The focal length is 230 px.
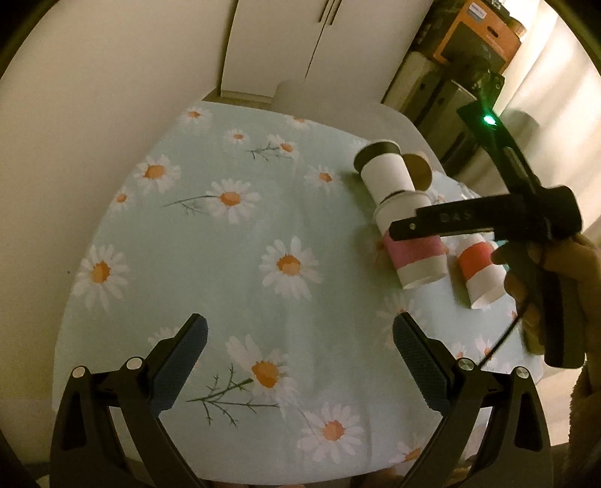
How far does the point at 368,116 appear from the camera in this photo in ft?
1.952

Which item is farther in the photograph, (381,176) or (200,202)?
(381,176)

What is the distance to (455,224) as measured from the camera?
5.25 inches

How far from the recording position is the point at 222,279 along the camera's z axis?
19.2 cm

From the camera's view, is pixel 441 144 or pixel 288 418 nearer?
pixel 288 418

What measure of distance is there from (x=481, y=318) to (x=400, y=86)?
4.449ft

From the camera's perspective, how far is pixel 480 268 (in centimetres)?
23.9

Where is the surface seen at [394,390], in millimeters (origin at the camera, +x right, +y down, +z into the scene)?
(88, 132, 177)

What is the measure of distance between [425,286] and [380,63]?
1.394 metres

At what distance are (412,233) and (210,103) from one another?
40.5cm

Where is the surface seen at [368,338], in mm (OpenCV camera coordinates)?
(63, 81, 200)

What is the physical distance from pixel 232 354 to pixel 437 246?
21.4 centimetres

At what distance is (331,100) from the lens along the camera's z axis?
0.587m

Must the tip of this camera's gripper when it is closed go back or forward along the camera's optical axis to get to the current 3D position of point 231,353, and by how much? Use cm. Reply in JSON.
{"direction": "forward", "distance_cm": 3.2}

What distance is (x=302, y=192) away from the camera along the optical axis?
0.902 feet

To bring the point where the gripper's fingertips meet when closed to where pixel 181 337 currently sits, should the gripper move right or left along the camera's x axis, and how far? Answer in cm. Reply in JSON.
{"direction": "left", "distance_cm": 5.0}

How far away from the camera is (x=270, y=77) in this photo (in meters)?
1.105

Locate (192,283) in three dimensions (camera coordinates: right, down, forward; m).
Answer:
(-0.093, 0.027, 0.182)

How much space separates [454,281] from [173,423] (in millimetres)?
361

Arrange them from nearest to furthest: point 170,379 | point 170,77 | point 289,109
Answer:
point 170,379 < point 289,109 < point 170,77

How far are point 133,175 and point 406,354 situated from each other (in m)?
0.318

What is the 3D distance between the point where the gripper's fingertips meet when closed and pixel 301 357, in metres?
0.069

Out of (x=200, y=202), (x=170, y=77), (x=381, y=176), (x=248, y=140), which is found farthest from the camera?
(x=170, y=77)

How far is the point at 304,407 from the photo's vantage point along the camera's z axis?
0.504ft

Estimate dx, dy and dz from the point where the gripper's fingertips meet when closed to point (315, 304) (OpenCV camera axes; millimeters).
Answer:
(12, 13, 74)

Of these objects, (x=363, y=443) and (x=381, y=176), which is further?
(x=381, y=176)

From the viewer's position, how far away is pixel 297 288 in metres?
0.208
